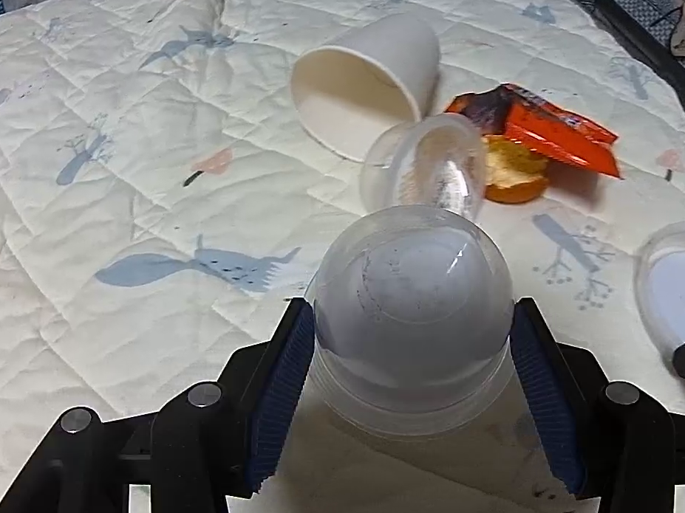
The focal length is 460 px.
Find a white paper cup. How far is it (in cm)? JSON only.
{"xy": [366, 83], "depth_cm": 22.7}
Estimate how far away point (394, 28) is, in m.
0.247
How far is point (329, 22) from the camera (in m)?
0.356
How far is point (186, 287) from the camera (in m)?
0.187
